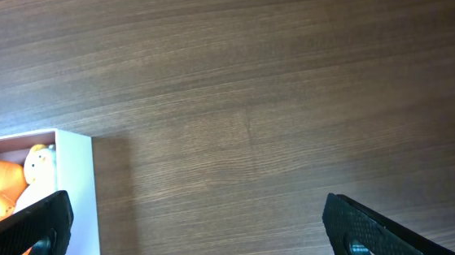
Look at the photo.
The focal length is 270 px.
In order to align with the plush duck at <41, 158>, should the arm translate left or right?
left
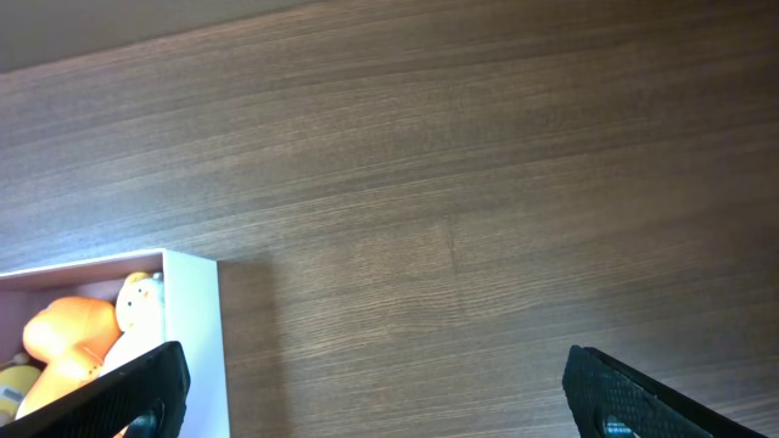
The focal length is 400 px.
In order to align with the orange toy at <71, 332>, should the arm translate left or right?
left
